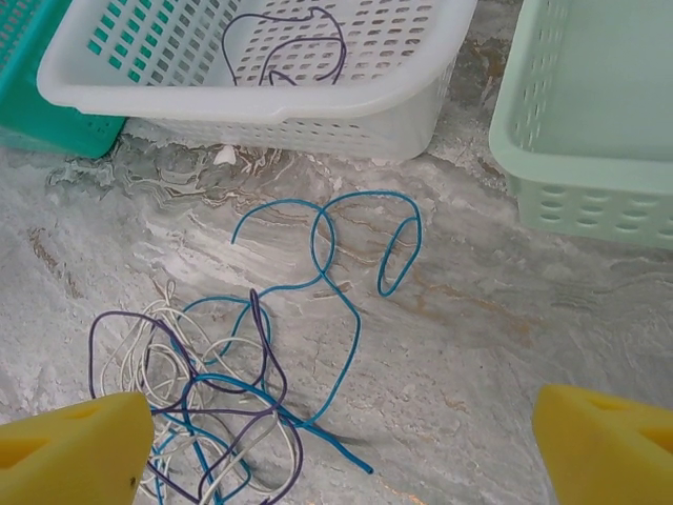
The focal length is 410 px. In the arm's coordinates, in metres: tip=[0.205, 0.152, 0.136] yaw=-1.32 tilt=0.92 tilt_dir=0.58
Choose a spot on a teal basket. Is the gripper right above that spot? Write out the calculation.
Teal basket: at (36, 125)
Where the gripper would land: (444, 419)
Offset right in the picture ≈ -0.267 m
Offset up in the picture ≈ 0.213 m
Picture right, in the arm's axes = (cos(yaw), sin(yaw)) = (cos(-1.32), sin(-1.32)) = (0.248, -0.969)
Picture up, in the arm's axes = (-sin(yaw), cos(yaw)) = (0.969, 0.248)
Move = offset right * picture right + offset up * picture up = -0.267 * (0.248, -0.969) + 0.213 * (0.969, 0.248) = (0.140, 0.312) m
Target = tip + move = (0.205, 0.152) + (0.140, 0.312) = (0.345, 0.464) m
Length of the move = sqrt(0.140^2 + 0.312^2) = 0.342 m
Lined up (within 0.02 m)? 0.342 >= 0.02, so no
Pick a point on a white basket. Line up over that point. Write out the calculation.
White basket: at (139, 58)
Where the gripper would land: (444, 419)
Offset right in the picture ≈ -0.171 m
Offset up in the picture ≈ 0.242 m
Picture right, in the arm's axes = (cos(yaw), sin(yaw)) = (cos(-1.32), sin(-1.32)) = (0.248, -0.969)
Picture up, in the arm's axes = (-sin(yaw), cos(yaw)) = (0.969, 0.248)
Move = offset right * picture right + offset up * picture up = -0.171 * (0.248, -0.969) + 0.242 * (0.969, 0.248) = (0.192, 0.226) m
Target = tip + move = (0.205, 0.152) + (0.192, 0.226) = (0.397, 0.378) m
Length of the move = sqrt(0.192^2 + 0.226^2) = 0.297 m
Lined up before the move (within 0.02 m)? 0.297 >= 0.02, so no
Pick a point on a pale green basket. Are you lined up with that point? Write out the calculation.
Pale green basket: at (583, 125)
Where the gripper would land: (444, 419)
Offset right in the picture ≈ 0.091 m
Offset up in the picture ≈ 0.140 m
Picture right, in the arm's axes = (cos(yaw), sin(yaw)) = (cos(-1.32), sin(-1.32)) = (0.248, -0.969)
Picture up, in the arm's axes = (-sin(yaw), cos(yaw)) = (0.969, 0.248)
Move = offset right * picture right + offset up * picture up = 0.091 * (0.248, -0.969) + 0.140 * (0.969, 0.248) = (0.158, -0.053) m
Target = tip + move = (0.205, 0.152) + (0.158, -0.053) = (0.363, 0.099) m
Length of the move = sqrt(0.158^2 + (-0.053)^2) = 0.167 m
Lined up (within 0.02 m)? 0.167 >= 0.02, so no
